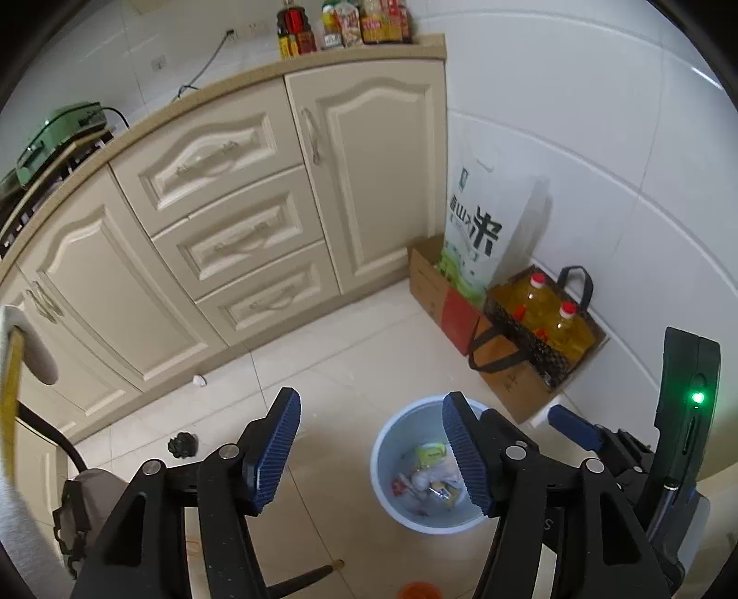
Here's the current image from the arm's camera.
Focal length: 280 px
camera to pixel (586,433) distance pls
0.152 m.
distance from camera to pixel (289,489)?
0.616 m.
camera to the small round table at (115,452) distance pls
Can't see any small round table.
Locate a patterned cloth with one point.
No patterned cloth visible.
